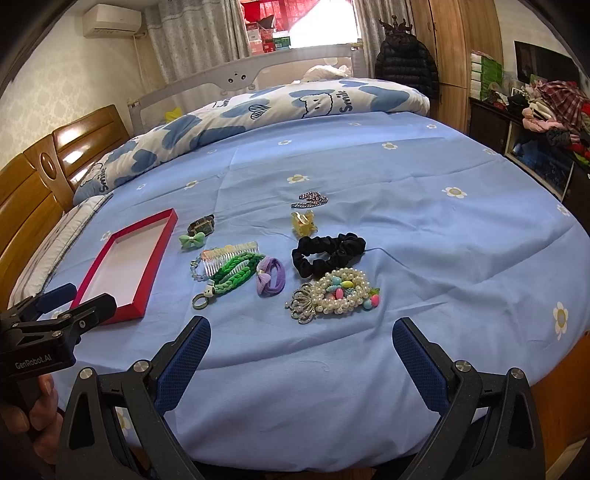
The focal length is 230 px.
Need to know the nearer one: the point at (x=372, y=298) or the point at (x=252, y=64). The point at (x=372, y=298)
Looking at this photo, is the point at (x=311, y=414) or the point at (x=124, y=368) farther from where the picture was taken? The point at (x=124, y=368)
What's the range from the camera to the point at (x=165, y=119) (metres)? Approx. 1.366 meters
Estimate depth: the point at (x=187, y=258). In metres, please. Approx. 0.344 meters
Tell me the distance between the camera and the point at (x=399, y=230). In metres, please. Approx. 0.306 meters
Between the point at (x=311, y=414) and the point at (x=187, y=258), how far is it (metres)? Approx. 0.301 meters
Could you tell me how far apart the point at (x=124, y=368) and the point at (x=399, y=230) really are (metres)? Approx. 0.414 meters
